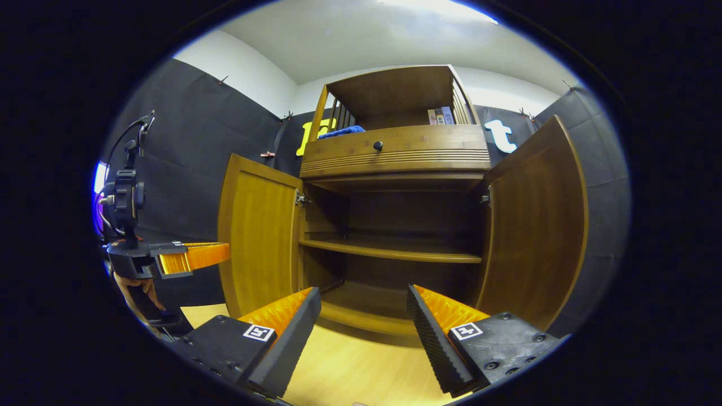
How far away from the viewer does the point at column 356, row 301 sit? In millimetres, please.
652 mm

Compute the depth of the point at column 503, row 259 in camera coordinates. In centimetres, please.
24.4 cm

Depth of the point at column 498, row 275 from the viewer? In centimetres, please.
24.8 cm

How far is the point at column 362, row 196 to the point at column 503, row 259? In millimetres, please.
720 mm

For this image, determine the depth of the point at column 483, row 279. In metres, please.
0.305 m

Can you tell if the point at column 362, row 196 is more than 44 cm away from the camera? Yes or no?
yes

